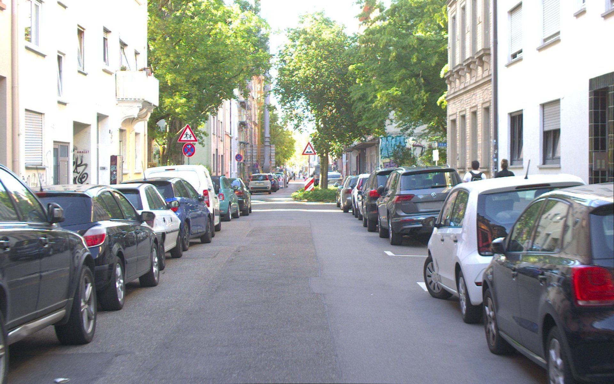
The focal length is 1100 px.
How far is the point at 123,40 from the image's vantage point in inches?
1471

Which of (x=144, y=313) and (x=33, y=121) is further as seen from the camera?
(x=33, y=121)

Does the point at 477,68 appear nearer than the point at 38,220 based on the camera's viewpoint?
No

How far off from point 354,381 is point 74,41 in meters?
23.2

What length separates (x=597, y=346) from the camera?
257 inches

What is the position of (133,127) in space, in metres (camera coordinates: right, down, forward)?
(-6.25, -2.21, 39.99)

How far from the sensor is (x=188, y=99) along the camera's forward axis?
47300 millimetres

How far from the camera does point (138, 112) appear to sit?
38.1 metres

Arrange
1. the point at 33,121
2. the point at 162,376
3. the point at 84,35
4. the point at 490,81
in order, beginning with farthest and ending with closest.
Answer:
the point at 490,81
the point at 84,35
the point at 33,121
the point at 162,376

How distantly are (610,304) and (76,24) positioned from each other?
25.0 metres

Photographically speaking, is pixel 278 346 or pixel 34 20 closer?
pixel 278 346

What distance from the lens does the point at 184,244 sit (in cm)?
1941

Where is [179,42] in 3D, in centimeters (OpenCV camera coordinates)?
(-572, -662, 5003)

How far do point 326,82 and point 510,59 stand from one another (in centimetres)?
2805

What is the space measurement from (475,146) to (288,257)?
20.3 metres

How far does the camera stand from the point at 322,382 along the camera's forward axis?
7.96m

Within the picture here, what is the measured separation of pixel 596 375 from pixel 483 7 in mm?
30051

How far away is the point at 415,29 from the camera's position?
4856 cm

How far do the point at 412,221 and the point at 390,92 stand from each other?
21.7 metres

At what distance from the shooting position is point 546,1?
2574cm

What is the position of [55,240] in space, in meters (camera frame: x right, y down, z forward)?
(-1.97, 0.41, 8.66)

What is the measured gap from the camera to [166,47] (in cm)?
5020

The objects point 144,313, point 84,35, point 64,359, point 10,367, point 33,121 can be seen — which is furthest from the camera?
point 84,35
